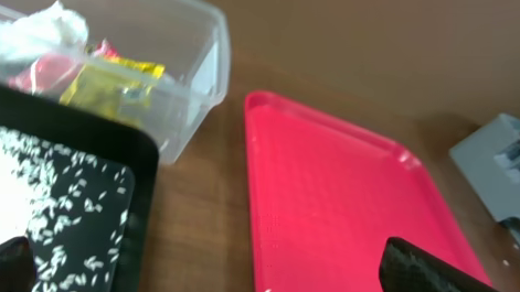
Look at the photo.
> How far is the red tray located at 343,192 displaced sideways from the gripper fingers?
Best guess: 15.9 cm right.
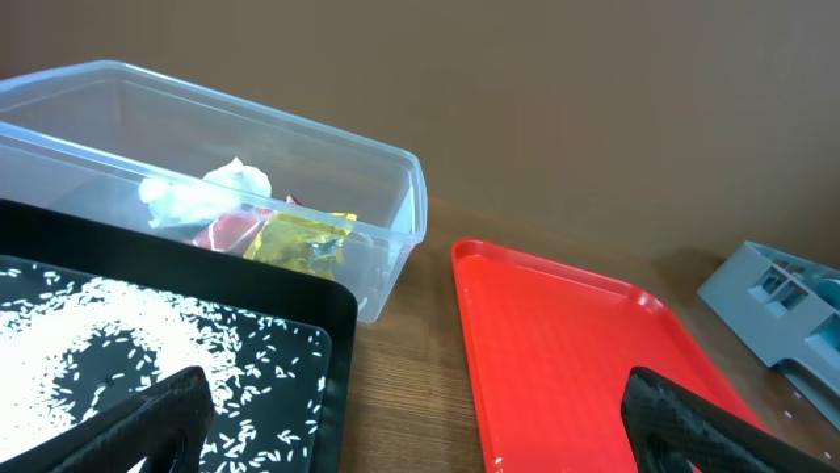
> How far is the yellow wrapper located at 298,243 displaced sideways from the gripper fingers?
Best guess: 8.6 cm left.
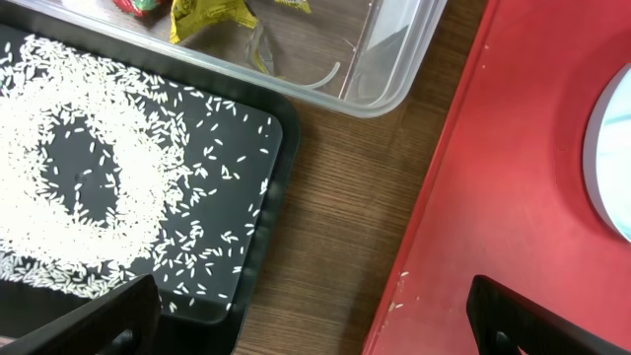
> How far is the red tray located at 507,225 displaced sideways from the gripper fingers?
Best guess: 15.7 cm right.
